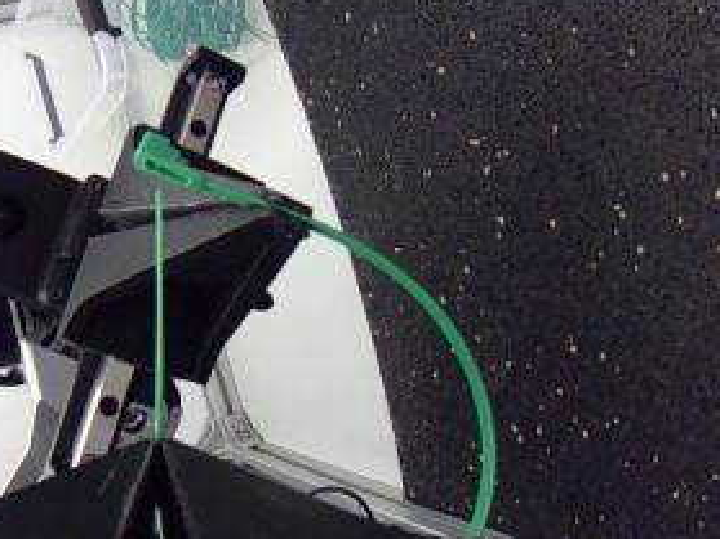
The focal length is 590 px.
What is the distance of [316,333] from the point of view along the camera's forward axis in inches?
23.38

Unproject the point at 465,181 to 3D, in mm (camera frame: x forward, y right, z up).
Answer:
(380, 71, 56)

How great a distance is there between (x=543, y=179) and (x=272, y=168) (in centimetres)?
30.7

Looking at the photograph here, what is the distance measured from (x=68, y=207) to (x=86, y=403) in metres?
0.069

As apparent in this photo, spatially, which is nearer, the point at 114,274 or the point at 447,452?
the point at 114,274

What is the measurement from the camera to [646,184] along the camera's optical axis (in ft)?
0.930

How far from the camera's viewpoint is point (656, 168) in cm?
27.6

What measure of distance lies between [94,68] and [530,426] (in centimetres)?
71.6

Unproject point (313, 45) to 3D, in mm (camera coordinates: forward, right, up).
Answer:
(444, -28, 177)

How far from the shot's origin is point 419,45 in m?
0.369

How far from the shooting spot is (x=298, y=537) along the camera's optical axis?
56 mm

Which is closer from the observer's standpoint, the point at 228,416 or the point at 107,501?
the point at 107,501

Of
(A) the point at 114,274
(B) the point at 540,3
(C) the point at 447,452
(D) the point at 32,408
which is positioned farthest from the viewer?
(D) the point at 32,408

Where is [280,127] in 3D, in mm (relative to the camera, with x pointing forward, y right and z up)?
(534, -70, 132)

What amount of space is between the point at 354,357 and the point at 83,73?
1.801 ft

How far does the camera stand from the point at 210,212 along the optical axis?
0.123 m

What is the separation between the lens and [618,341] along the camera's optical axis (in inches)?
12.68

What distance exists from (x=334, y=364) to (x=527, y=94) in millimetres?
349

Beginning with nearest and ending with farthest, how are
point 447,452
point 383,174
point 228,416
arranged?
point 383,174 → point 447,452 → point 228,416

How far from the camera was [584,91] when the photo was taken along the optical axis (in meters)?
0.294

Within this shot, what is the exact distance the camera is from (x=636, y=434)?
1.058 ft

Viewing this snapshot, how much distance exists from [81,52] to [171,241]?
0.749 metres

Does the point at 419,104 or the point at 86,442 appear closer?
the point at 86,442
